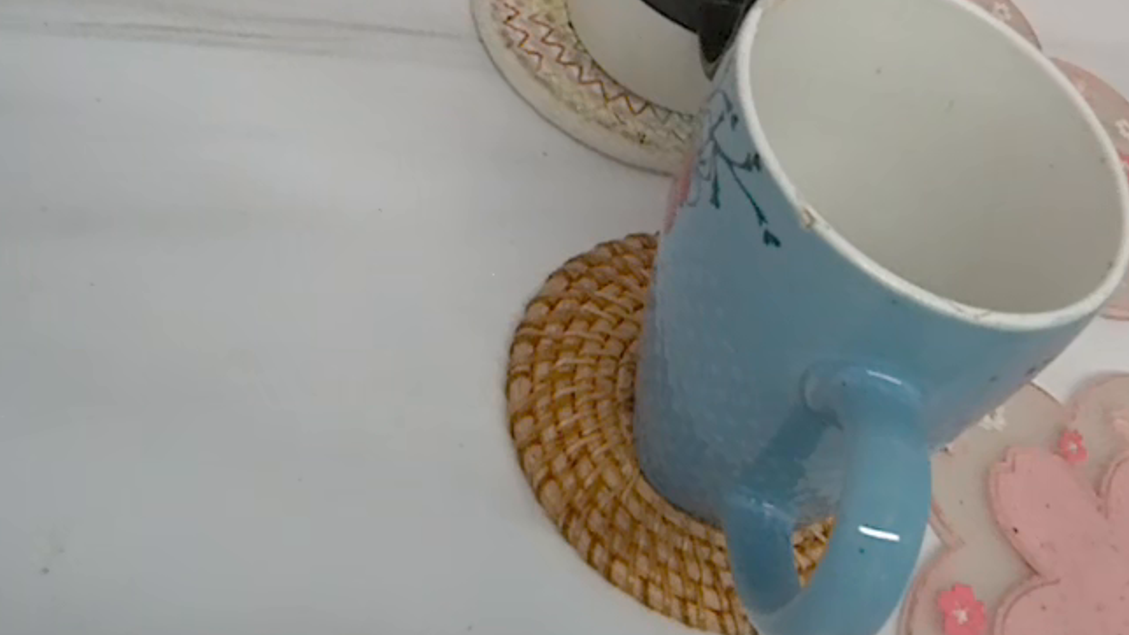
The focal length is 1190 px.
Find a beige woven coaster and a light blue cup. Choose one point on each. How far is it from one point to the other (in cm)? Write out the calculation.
Beige woven coaster: pixel (577, 339), depth ≈ 29.1 cm
Light blue cup: pixel (858, 295), depth ≈ 19.2 cm
Gap in the image plane ≈ 6.0 cm
Depth gap = 29.1 - 19.2 = 9.9 cm
Distance = √(gap in the image plane² + depth gap²) = √(6.0² + 9.9²) = 11.6 cm
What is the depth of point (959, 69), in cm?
24.9
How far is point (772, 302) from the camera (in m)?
0.20
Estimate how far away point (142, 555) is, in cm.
22.7
